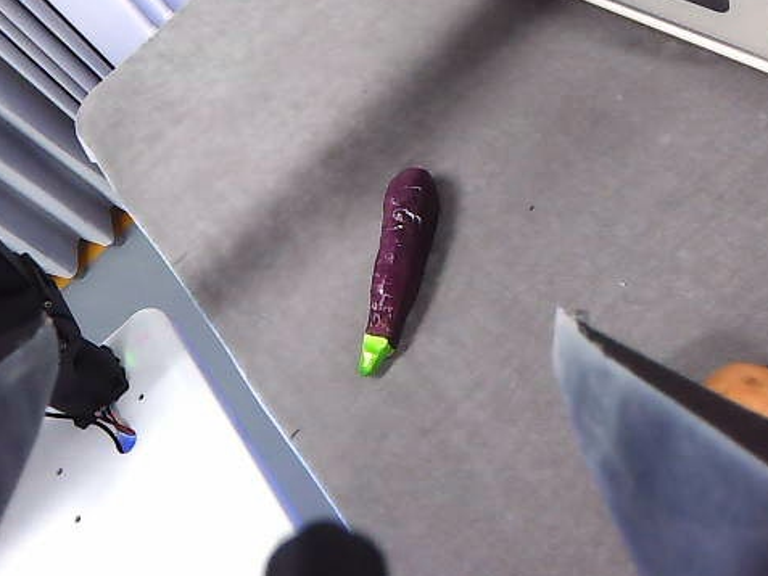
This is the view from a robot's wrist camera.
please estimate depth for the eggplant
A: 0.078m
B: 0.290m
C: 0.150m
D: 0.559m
D
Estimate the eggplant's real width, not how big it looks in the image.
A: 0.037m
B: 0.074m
A
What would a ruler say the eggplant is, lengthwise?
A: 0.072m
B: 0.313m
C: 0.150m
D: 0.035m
C
